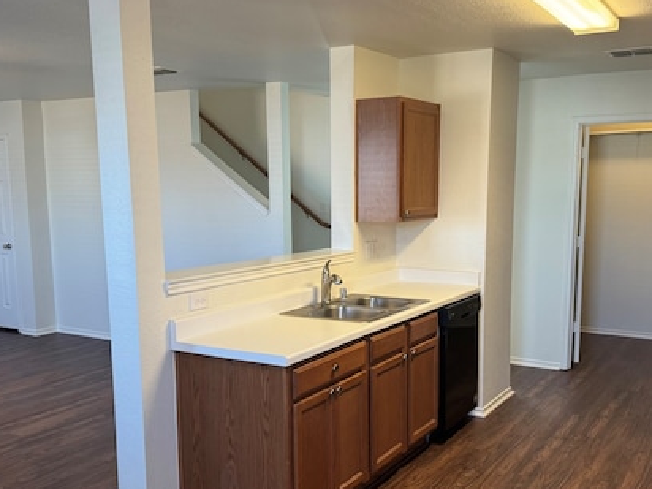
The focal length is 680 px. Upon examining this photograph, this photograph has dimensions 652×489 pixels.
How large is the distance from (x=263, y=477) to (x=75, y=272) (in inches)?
190

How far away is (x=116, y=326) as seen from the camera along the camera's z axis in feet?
9.07

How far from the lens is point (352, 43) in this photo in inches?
158

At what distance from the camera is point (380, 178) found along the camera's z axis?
4106 millimetres

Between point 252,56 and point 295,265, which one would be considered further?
point 252,56

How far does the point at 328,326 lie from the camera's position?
10.3 ft

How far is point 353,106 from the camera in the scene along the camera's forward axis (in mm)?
4125

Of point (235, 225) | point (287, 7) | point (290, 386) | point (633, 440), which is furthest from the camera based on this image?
point (235, 225)

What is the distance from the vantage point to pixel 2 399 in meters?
4.89

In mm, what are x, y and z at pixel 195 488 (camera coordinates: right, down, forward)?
(-564, 1053, 2891)

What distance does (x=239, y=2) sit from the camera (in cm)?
306

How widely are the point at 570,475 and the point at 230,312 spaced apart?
6.52 ft

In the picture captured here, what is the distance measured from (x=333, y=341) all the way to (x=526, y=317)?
3211mm

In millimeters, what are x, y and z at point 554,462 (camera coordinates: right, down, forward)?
(1260, 1204, 3677)

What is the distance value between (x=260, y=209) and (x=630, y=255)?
3.62 m

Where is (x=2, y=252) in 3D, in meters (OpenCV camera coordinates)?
(-3.35, 0.09, 7.10)

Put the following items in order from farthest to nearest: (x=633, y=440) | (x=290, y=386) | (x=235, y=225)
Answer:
(x=235, y=225) → (x=633, y=440) → (x=290, y=386)

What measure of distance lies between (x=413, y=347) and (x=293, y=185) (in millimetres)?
3894

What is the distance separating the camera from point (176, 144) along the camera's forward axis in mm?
6242

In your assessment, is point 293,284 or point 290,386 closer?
point 290,386

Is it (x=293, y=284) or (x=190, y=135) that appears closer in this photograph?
(x=293, y=284)

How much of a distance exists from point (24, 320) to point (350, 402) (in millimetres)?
5126

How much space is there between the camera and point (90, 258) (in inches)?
266
